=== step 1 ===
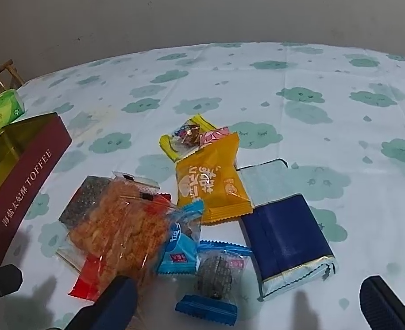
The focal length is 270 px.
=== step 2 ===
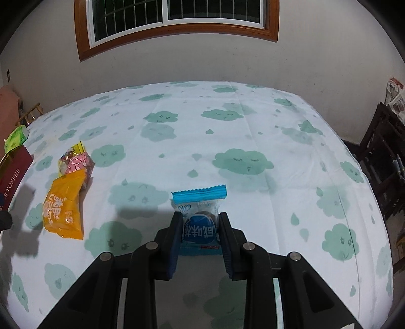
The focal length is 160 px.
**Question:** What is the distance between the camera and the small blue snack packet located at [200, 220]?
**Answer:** 103 millimeters

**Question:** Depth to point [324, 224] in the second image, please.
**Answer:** 121 millimeters

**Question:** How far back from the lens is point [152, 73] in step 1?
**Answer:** 514 millimeters

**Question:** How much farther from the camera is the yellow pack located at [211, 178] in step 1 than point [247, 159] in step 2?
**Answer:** 37 millimeters

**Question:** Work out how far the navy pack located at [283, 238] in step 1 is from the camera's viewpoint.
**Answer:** 186 millimeters

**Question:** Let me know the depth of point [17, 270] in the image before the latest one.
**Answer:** 149 millimeters

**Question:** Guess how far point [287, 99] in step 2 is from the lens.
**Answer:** 338 millimeters

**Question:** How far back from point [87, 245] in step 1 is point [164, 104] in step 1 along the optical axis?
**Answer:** 202 millimeters

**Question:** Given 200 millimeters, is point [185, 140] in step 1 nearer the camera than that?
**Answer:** Nope

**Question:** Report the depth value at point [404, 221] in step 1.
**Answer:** 184 millimeters

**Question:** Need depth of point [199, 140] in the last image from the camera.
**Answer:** 211 millimeters

